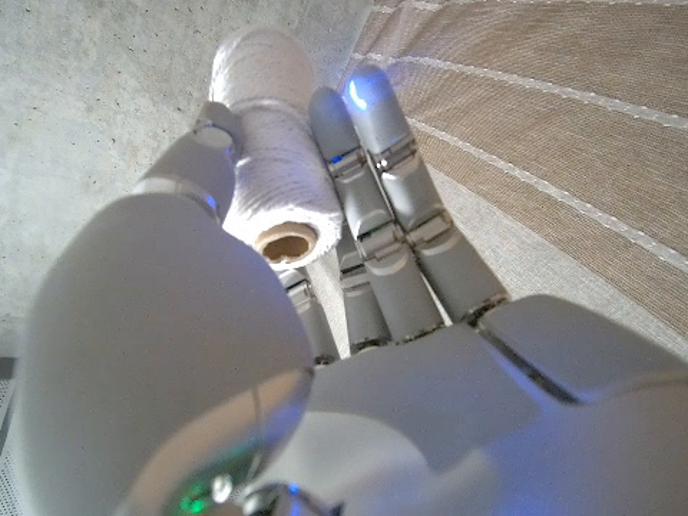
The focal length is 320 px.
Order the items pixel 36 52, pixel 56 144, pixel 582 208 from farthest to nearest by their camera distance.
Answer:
pixel 56 144 → pixel 36 52 → pixel 582 208

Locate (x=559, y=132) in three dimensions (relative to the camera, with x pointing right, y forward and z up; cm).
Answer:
(29.3, 48.1, 15.9)

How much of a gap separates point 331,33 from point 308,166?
96.1 centimetres

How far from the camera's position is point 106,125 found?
2.528 feet

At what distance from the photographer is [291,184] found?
0.111 meters

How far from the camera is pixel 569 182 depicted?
461 millimetres

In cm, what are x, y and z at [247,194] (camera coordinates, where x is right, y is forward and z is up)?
(-3.4, 10.8, 2.0)

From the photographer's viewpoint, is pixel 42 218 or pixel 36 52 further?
pixel 42 218

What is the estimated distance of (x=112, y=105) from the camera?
0.755m

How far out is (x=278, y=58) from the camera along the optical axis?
0.473 feet

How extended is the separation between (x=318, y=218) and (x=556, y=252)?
0.446 meters

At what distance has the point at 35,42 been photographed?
2.073 feet

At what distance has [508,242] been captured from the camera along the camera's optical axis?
0.505 m

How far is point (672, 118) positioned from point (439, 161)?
29.4 cm

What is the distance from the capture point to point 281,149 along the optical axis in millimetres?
116

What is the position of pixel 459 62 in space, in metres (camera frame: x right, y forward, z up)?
(0.211, 0.632, 0.335)

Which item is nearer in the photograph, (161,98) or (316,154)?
(316,154)

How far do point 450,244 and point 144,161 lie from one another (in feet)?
3.266

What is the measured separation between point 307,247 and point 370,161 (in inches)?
1.48

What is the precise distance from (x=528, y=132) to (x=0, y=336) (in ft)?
5.022

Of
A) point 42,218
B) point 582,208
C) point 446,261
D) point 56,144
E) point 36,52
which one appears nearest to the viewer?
point 446,261

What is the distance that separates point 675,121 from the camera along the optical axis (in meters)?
0.397

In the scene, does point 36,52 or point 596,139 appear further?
point 36,52
